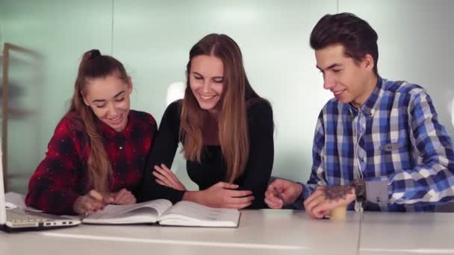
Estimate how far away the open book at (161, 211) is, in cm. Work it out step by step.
Edge pixels: (92, 214), (240, 218)
Physical size ≈ 36.4 cm
Apparent size = √((240 − 92)² + (218 − 214)²) = 148 px
Focal length ≈ 580 px
Depth = focal length × physical size ÷ apparent size = 580 × 36.4 ÷ 148 = 142.6 cm
